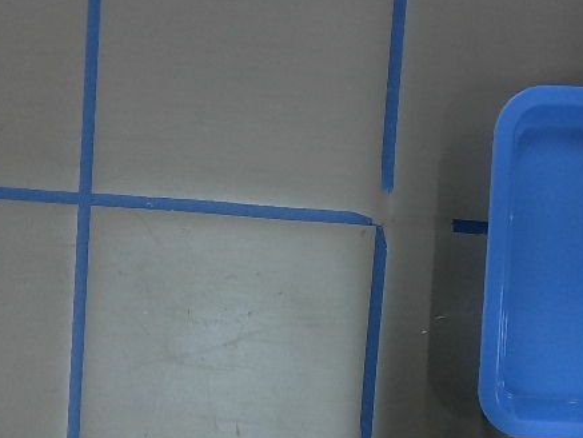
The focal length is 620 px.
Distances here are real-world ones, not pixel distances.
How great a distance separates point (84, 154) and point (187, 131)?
86 mm

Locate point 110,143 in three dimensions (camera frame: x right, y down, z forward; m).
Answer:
(-0.145, -0.060, 0.516)

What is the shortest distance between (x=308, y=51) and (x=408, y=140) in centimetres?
10.6

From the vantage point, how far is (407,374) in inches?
19.31

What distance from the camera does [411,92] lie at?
486mm

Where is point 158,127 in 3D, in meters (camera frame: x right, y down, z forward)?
(-0.106, -0.073, 0.511)

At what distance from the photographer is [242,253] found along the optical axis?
505 millimetres

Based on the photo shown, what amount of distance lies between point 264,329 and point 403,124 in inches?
7.83

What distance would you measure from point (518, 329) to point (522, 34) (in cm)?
23.3

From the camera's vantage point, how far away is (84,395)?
52.3 cm

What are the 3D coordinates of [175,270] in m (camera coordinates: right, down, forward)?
(-0.094, 0.042, 0.512)

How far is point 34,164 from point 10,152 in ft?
0.071

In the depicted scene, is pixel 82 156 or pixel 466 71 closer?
pixel 466 71

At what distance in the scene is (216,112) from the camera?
19.89 inches

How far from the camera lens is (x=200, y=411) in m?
0.512

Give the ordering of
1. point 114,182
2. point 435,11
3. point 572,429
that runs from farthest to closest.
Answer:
point 114,182 → point 435,11 → point 572,429

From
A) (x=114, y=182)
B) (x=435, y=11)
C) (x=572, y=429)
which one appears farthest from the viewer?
(x=114, y=182)

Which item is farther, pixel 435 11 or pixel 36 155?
pixel 36 155

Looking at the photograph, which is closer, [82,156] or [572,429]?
[572,429]

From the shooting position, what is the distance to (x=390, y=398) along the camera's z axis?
492mm

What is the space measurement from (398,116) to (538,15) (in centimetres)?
13.4

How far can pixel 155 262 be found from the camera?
0.514 m

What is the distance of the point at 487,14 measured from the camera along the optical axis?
47.8cm
